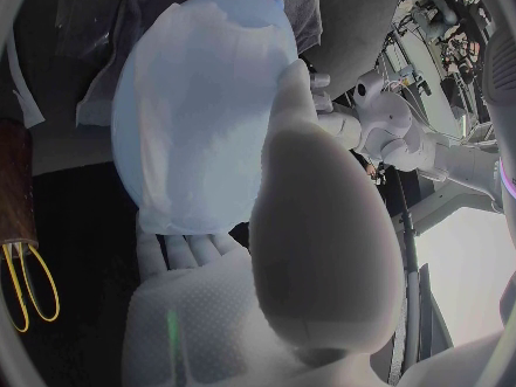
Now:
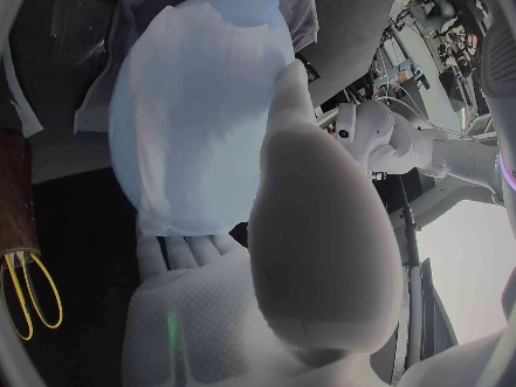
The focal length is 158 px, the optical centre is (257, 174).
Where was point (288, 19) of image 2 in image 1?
[292, 20]
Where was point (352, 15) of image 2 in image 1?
[356, 19]
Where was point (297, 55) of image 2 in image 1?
[301, 56]
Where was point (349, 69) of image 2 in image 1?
[351, 73]
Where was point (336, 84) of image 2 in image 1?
[338, 87]
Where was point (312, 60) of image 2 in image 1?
[315, 62]
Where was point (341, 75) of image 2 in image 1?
[343, 78]
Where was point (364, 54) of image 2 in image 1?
[367, 58]
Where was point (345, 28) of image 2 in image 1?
[349, 32]
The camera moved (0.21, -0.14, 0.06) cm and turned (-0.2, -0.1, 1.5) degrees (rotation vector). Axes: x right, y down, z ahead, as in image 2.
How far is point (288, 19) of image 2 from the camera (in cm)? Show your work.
In image 1: (292, 20)
Lens distortion: too large to triangulate
Estimated depth: about 17.8 cm
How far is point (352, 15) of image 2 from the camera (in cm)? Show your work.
In image 1: (356, 19)
Lens distortion: too large to triangulate
Estimated depth: about 20.7 cm
